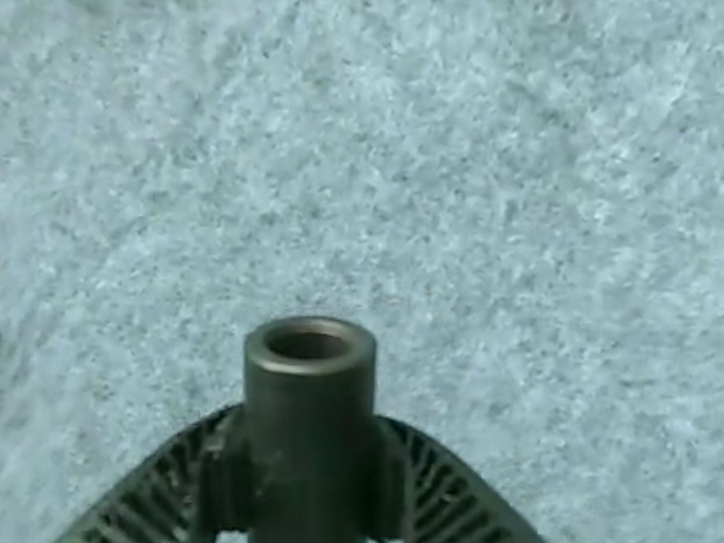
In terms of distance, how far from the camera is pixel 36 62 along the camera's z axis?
0.208m

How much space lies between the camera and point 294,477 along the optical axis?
4.30 inches

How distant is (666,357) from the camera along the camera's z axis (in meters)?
0.169

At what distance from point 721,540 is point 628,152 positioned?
0.084 m

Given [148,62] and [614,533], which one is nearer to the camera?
[614,533]

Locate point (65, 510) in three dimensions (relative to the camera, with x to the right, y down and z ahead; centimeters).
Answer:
(-7.1, 5.7, 18.9)

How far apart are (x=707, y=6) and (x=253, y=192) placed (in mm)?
111

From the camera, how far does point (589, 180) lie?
0.580 ft

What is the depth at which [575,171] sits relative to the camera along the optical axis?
0.178 metres

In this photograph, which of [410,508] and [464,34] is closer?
[410,508]

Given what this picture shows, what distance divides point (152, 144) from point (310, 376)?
115 mm

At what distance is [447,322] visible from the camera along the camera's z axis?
178 millimetres

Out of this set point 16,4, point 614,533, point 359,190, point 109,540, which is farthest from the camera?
point 16,4

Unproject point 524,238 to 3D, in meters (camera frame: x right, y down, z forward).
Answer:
(0.036, -0.007, 0.178)

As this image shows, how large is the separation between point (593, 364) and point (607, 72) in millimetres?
66

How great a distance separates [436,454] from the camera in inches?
4.48

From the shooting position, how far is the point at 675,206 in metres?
0.173
